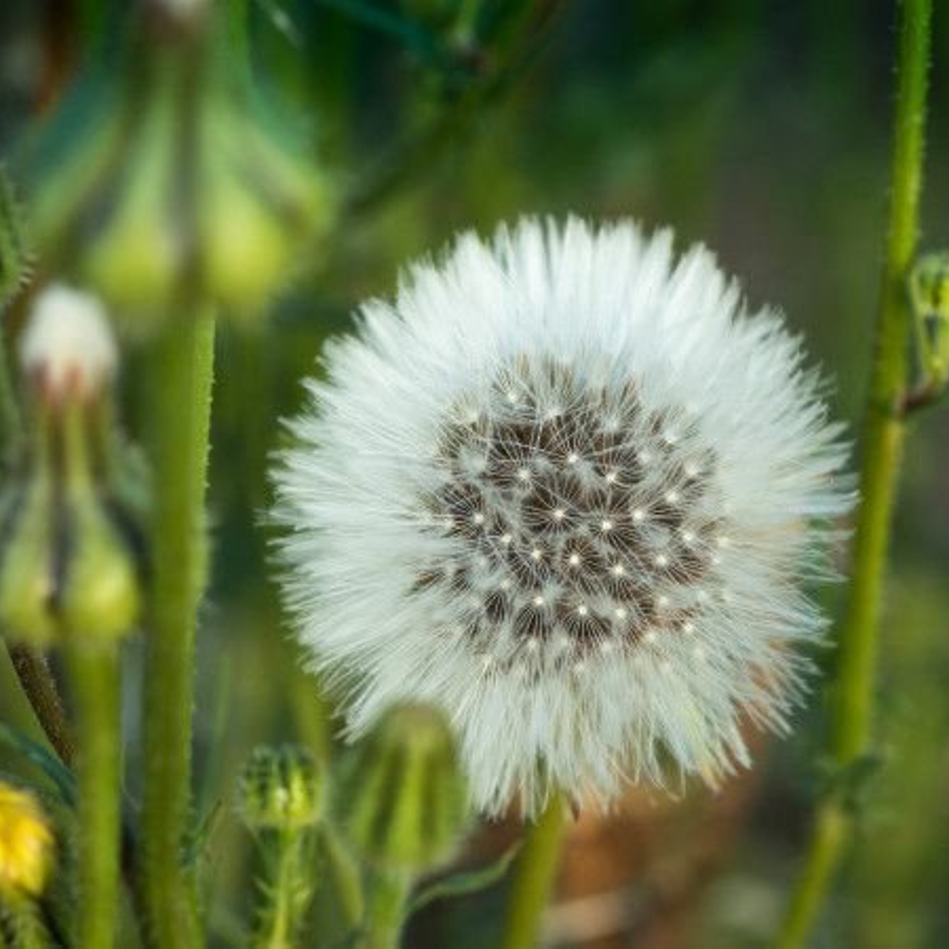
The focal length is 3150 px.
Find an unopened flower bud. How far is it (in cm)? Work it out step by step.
Position in the image: (57, 494)
Edge pixels: (45, 642), (74, 292)
Size in the image = √((74 − 45)² + (642 − 292)²) = 351 px
Actual size ≈ 1.5 cm
Distance = focal length × actual size ÷ size in the image = 3150 × 1.5 ÷ 351 = 13.5 cm
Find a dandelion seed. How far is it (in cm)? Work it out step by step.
Position in the image: (566, 488)
Edge pixels: (524, 226), (604, 804)
Size in the image = √((604 − 524)² + (804 − 226)²) = 584 px
Actual size ≈ 3.2 cm
Distance = focal length × actual size ÷ size in the image = 3150 × 3.2 ÷ 584 = 17.3 cm
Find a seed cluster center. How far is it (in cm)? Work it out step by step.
Position in the image: (570, 517)
Edge pixels: (437, 458), (718, 587)
Size in the image = √((718 − 437)² + (587 − 458)²) = 309 px
Actual size ≈ 1.7 cm
Distance = focal length × actual size ÷ size in the image = 3150 × 1.7 ÷ 309 = 17.3 cm
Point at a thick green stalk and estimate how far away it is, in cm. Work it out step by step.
Position in the image: (173, 616)
Edge pixels: (161, 945), (180, 319)
Size in the image = √((180 − 161)² + (945 − 319)²) = 626 px
Actual size ≈ 2.8 cm
Distance = focal length × actual size ÷ size in the image = 3150 × 2.8 ÷ 626 = 14.1 cm
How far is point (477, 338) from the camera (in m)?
0.174
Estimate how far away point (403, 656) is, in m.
0.173
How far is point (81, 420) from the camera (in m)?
0.136
